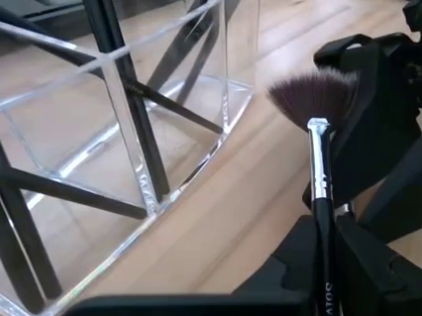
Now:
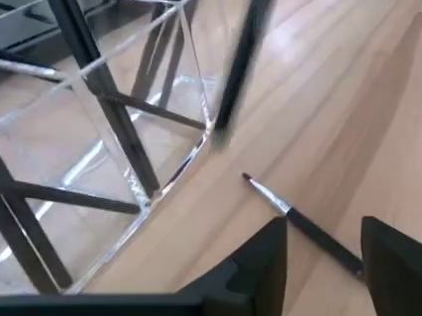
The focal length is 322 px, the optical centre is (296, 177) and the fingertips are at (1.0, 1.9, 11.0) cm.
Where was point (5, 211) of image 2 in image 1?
out of view
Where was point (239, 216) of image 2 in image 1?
[253, 233]
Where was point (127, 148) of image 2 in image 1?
[142, 142]
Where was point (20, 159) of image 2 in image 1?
[13, 143]
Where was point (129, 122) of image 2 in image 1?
[145, 115]
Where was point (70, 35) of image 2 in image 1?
[95, 12]
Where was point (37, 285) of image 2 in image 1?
[19, 294]
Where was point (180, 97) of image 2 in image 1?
[196, 97]
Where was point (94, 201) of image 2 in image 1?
[96, 200]
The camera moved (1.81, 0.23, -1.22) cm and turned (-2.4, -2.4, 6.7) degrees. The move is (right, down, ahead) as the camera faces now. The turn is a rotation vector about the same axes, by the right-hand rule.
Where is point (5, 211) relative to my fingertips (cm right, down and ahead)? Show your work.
Same point in image 1: out of view, so can't triangulate
Depth by eye ~ 12.1 cm
Right of the camera ~ -11.1 cm
Down from the camera ~ 1.3 cm
Offset = (right, down, depth) - fingertips = (-11.1, 1.3, 12.1) - (1.0, 1.9, 11.0) = (-12.1, -0.6, 1.1) cm
Would the fingertips close on that exact spot? no
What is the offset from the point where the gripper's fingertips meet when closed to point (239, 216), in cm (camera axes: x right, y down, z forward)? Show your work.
Same point in image 1: (253, 233)
Lens distortion: small
With the camera's turn undone = (253, 233) rotated by (2.4, 2.4, -6.7) degrees = (273, 223)
Shift in x = 273 - 239 = 34 px
Pixels from centre = 273 - 296 = -23 px
Depth = (focal length * move right - pixels from centre * move ahead) / shift = (322 * 1.81 - (-23) * (-1.22)) / 34 = (582.82 - 28.06) / 34 = 554.76 / 34 = 16.3 cm
Right of the camera = (x - centre x) * depth / focal length = (239 - 296) * 16.3 / 322 = -2.9 cm
Down from the camera = (y - centre y) * depth / focal length = (216 - 177) * 16.3 / 322 = 2.0 cm
Offset = (right, down, depth) - fingertips = (-2.9, 2.0, 16.3) - (1.0, 1.9, 11.0) = (-3.9, 0.1, 5.3) cm
Would the fingertips close on that exact spot? no
